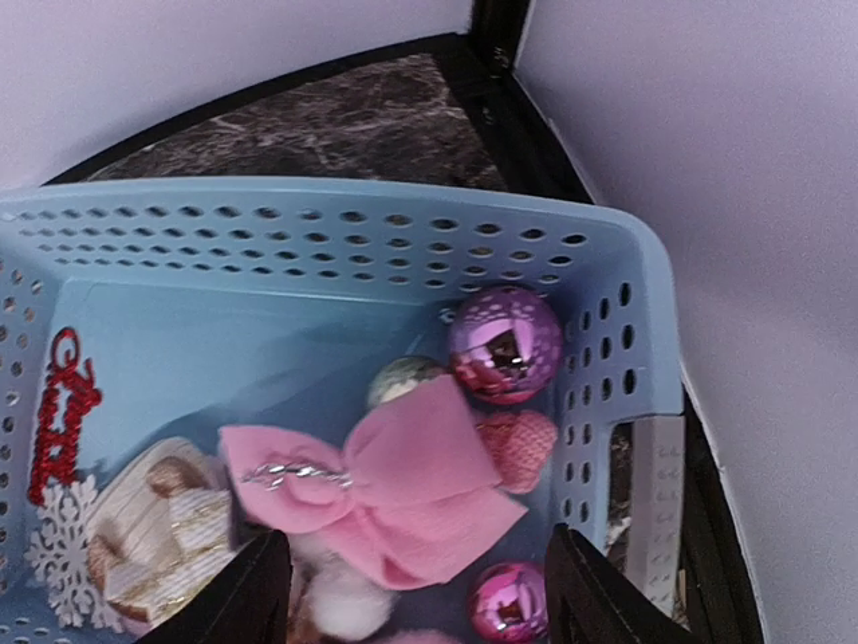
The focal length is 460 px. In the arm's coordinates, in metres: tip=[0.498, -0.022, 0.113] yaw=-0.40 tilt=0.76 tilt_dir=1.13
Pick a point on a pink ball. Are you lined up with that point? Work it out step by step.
Pink ball: at (504, 334)
Going straight down, the gripper lands at: (412, 524)
Offset right in the image ≈ 0.035 m
Offset up in the image ≈ 0.070 m
Image right, in the arm's axes = (cos(yaw), sin(yaw)) = (cos(-0.40), sin(-0.40)) = (0.921, -0.389)
Image up, in the arm's axes = (-sin(yaw), cos(yaw)) = (0.389, 0.921)
Move = offset right × image right + offset up × image up = 0.035 × (0.921, -0.389) + 0.070 × (0.389, 0.921) = (0.059, 0.051) m
New position = tip + move = (0.498, -0.022) + (0.059, 0.051) = (0.557, 0.029) m
Distance to move = √(0.059² + 0.051²) = 0.078 m
Lined up (within 0.02 m)? 0.078 ≥ 0.02, so no
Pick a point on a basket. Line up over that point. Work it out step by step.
Basket: at (221, 301)
Going straight down, the gripper lands at: (412, 524)
Offset right in the image ≈ -0.092 m
Offset up in the image ≈ 0.096 m
Image right, in the arm's axes = (cos(yaw), sin(yaw)) = (cos(-0.40), sin(-0.40)) = (0.921, -0.389)
Image up, in the arm's axes = (-sin(yaw), cos(yaw)) = (0.389, 0.921)
Move = offset right × image right + offset up × image up = -0.092 × (0.921, -0.389) + 0.096 × (0.389, 0.921) = (-0.047, 0.124) m
New position = tip + move = (0.498, -0.022) + (-0.047, 0.124) = (0.451, 0.102) m
Distance to move = √((-0.047)² + 0.124²) = 0.133 m
Lined up before moving (within 0.02 m)? 0.133 ≥ 0.02, so no
